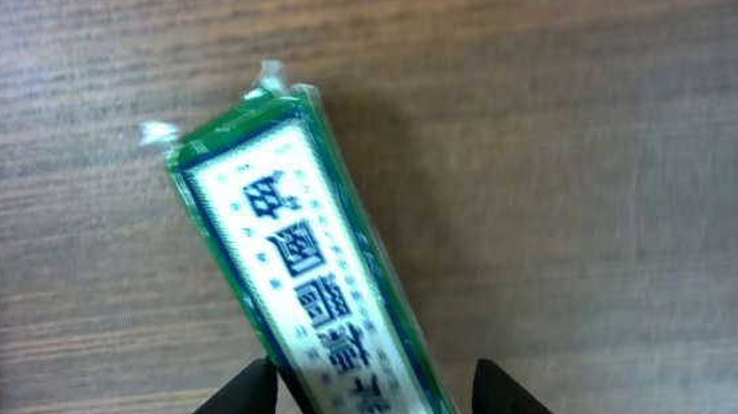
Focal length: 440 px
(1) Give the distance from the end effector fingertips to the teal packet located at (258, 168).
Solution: About 5.2 cm
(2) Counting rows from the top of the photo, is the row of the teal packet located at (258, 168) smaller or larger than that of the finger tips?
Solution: Smaller
